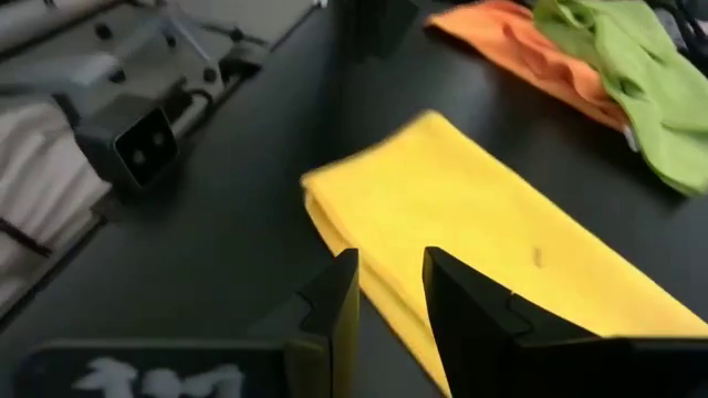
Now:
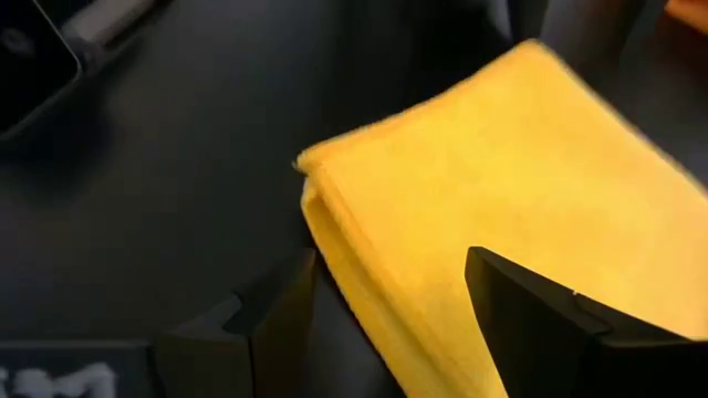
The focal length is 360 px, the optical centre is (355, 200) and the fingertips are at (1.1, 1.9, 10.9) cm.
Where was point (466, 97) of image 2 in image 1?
[395, 143]
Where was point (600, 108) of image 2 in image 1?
[471, 149]
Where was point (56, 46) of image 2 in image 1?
[171, 139]
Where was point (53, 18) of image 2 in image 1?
[165, 125]
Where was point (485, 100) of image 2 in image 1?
[407, 144]
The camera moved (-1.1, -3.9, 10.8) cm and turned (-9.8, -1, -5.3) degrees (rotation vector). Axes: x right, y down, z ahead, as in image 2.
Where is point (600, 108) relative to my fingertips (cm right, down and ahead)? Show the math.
Same point in image 1: (471, 149)
Lens distortion: small
With the camera's turn undone = (471, 149) rotated by (9.8, 1, 5.3) degrees = (490, 96)
Shift in x = 490 − 600 = -110 px
Pixels from centre = 490 − 355 = 135 px
Depth = (focal length × move right − pixels from centre × move ahead) / shift = (360 × (-1.1) − 135 × 10.8) / (-110) = (-396 − 1458) / (-110) = -1854 / (-110) = 16.9 cm
Right of the camera = (x − centre x) × depth / focal length = (600 − 355) × 16.9 / 360 = 11.5 cm
Down from the camera = (y − centre y) × depth / focal length = (108 − 200) × 16.9 / 360 = -4.3 cm
Offset = (right, down, depth) − fingertips = (11.5, -4.3, 16.9) − (1.1, 1.9, 10.9) = (10.4, -6.2, 6.0) cm
Between the fingers? no
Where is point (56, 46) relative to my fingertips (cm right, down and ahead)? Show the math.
Same point in image 1: (171, 139)
Lens distortion: small
With the camera's turn undone = (171, 139) rotated by (9.8, 1, 5.3) degrees = (180, 56)
Shift in x = 180 − 56 = 124 px
Pixels from centre = 180 − 355 = -175 px
Depth = (focal length × move right − pixels from centre × move ahead) / shift = (360 × (-1.1) − (-175) × 10.8) / 124 = (-396 − (-1890)) / 124 = 1494 / 124 = 12.0 cm
Right of the camera = (x − centre x) × depth / focal length = (56 − 355) × 12.0 / 360 = -10.0 cm
Down from the camera = (y − centre y) × depth / focal length = (46 − 200) × 12.0 / 360 = -5.1 cm
Offset = (right, down, depth) − fingertips = (-10.0, -5.1, 12.0) − (1.1, 1.9, 10.9) = (-11.1, -7.0, 1.1) cm
Between the fingers? no
